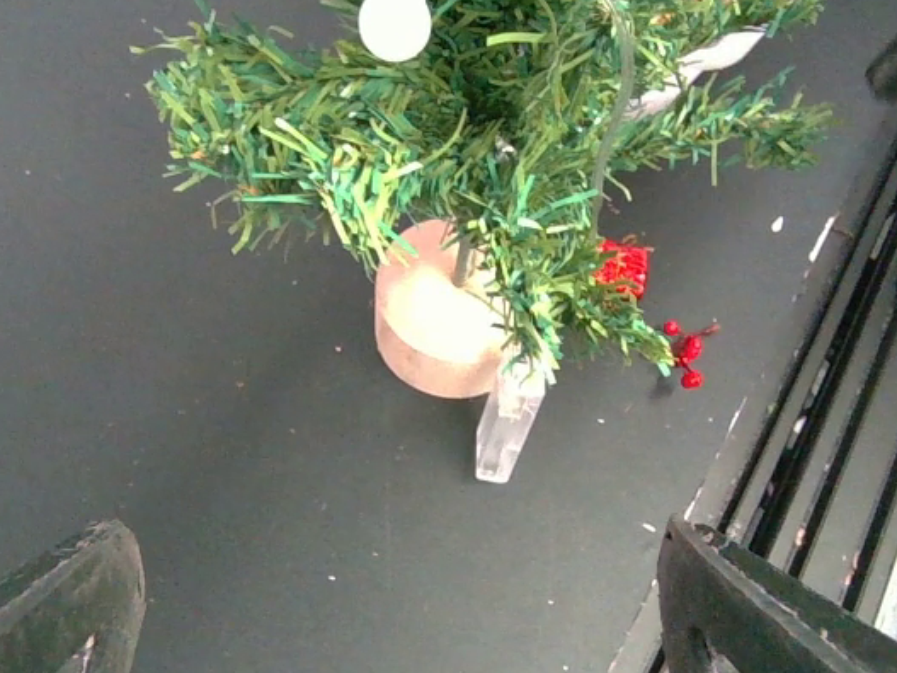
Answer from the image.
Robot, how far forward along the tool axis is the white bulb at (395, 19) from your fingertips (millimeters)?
84

